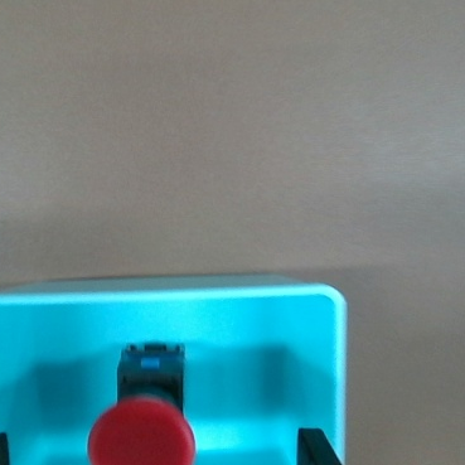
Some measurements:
The distance between the camera and the cyan tray at <146, 310> comes out to 0.245 m.
As shown by the wrist cam, the gripper reaches the cyan tray at <146, 310> in aim by moving up.
Measured left/right from the fingertips, the cyan tray at <146, 310> sits 0.010 m left.
